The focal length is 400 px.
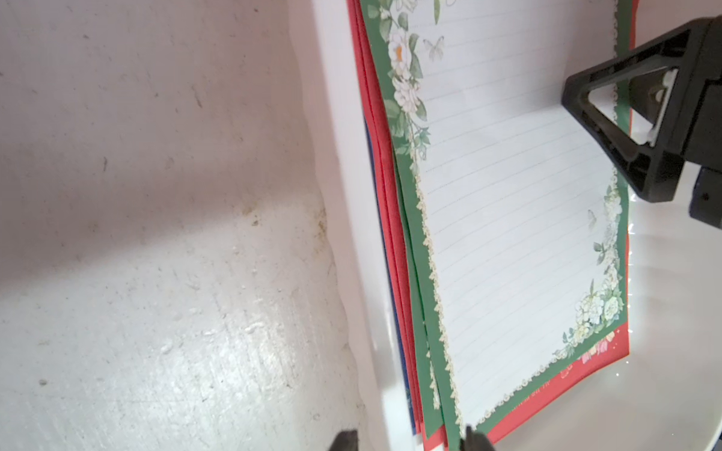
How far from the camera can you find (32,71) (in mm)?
127

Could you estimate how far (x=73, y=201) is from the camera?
13.5 centimetres

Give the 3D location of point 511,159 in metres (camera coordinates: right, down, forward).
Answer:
(0.082, -0.033, 0.208)

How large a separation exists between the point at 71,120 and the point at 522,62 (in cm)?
19.0

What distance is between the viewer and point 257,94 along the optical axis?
0.499ft

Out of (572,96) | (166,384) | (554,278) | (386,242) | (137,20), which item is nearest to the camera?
(137,20)

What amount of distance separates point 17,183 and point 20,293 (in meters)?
0.031

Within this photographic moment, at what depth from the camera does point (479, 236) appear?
0.677 ft

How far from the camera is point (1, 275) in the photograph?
0.132m

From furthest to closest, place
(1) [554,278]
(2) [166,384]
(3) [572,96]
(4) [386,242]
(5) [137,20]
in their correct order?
(1) [554,278] > (3) [572,96] > (4) [386,242] > (2) [166,384] > (5) [137,20]

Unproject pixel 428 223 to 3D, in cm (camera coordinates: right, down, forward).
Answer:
(3.3, -0.1, 19.1)

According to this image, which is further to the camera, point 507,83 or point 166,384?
point 507,83

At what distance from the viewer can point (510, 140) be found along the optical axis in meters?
0.205

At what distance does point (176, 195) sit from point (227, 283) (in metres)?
0.035

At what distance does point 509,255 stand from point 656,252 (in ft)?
0.419

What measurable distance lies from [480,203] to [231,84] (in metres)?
0.126

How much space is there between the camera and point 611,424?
0.816 ft

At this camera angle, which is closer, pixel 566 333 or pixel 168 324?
pixel 168 324

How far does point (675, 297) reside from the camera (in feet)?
0.833

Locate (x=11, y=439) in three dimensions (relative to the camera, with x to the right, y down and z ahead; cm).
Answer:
(-10.7, 6.3, 13.9)

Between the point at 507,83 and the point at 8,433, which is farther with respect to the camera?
the point at 507,83

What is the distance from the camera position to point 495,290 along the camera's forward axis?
0.217 meters

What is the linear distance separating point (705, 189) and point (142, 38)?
0.208 m
